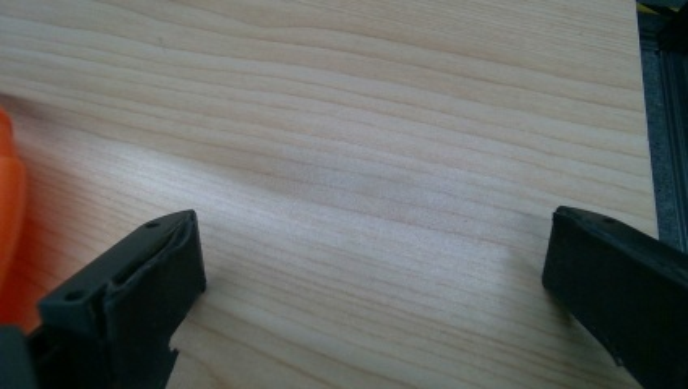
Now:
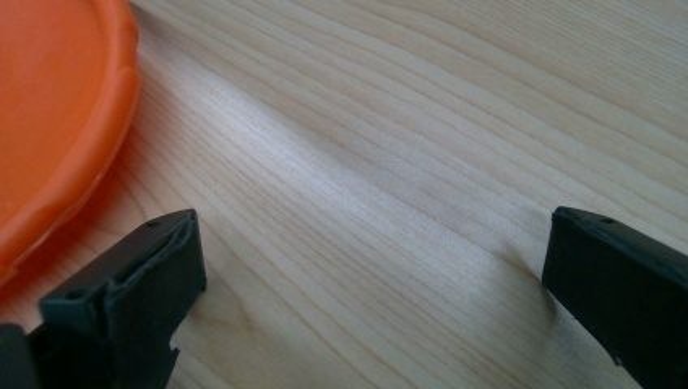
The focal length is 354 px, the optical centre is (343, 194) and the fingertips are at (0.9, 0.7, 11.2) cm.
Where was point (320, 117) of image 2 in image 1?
[238, 153]
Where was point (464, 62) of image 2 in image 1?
[361, 62]
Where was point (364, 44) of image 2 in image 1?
[260, 70]
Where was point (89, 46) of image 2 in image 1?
out of view
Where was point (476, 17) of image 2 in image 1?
[358, 18]
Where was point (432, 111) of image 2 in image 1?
[345, 115]
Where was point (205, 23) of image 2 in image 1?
[90, 93]
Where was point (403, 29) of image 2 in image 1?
[294, 47]
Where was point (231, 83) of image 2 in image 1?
[135, 146]
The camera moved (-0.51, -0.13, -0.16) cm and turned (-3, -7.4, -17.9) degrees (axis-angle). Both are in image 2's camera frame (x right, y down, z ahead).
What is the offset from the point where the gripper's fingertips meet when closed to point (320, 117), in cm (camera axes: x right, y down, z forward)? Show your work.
In image 1: (238, 153)
Lens distortion: small
Corrected for the turn = (238, 153) rotated by (3, 7.4, 17.9) degrees = (305, 113)
Parallax in x = 305 − 320 = -15 px
Pixels from centre = 305 − 343 = -38 px
Depth = (focal length × move right − pixels from centre × move ahead) ÷ parallax = (354 × (-0.51) − (-38) × (-0.16)) ÷ (-15) = (-180.54 − 6.08) ÷ (-15) = -186.62 ÷ (-15) = 12.4 cm
Right of the camera = (x − centre x) × depth ÷ focal length = (320 − 343) × 12.4 ÷ 354 = -0.8 cm
Down from the camera = (y − centre y) × depth ÷ focal length = (117 − 194) × 12.4 ÷ 354 = -2.7 cm
From the fingertips = (right, down, depth) − fingertips = (-0.8, -2.7, 12.4) − (0.9, 0.7, 11.2) = (-1.7, -3.4, 1.2) cm
Between the fingers? no
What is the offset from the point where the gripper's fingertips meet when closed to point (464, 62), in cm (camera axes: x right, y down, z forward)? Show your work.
In image 1: (361, 62)
Lens distortion: small
Corrected for the turn = (361, 62) rotated by (3, 7.4, 17.9) degrees = (452, 57)
Parallax in x = 452 − 464 = -12 px
Pixels from centre = 452 − 343 = 109 px
Depth = (focal length × move right − pixels from centre × move ahead) ÷ parallax = (354 × (-0.51) − 109 × (-0.16)) ÷ (-12) = (-180.54 − (-17.44)) ÷ (-12) = -163.1 ÷ (-12) = 13.6 cm
Right of the camera = (x − centre x) × depth ÷ focal length = (464 − 343) × 13.6 ÷ 354 = 4.6 cm
Down from the camera = (y − centre y) × depth ÷ focal length = (62 − 194) × 13.6 ÷ 354 = -5.1 cm
From the fingertips = (right, down, depth) − fingertips = (4.6, -5.1, 13.6) − (0.9, 0.7, 11.2) = (3.7, -5.8, 2.4) cm
Between the fingers? no
